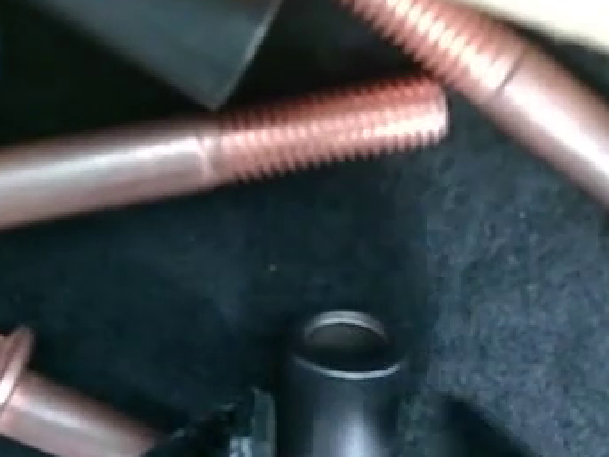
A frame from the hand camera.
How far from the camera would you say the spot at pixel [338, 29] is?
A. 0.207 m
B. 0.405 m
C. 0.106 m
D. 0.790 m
C.
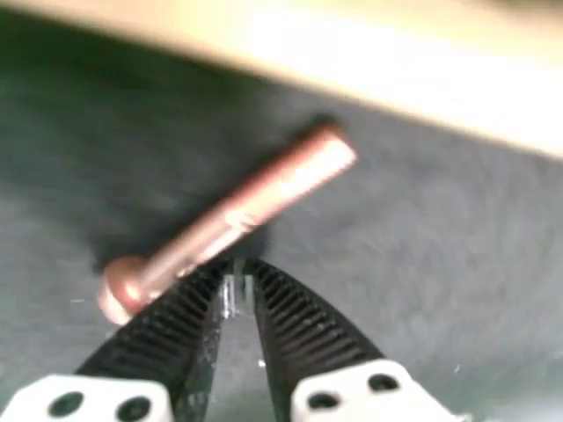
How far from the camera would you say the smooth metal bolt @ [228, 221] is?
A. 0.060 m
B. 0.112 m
B.
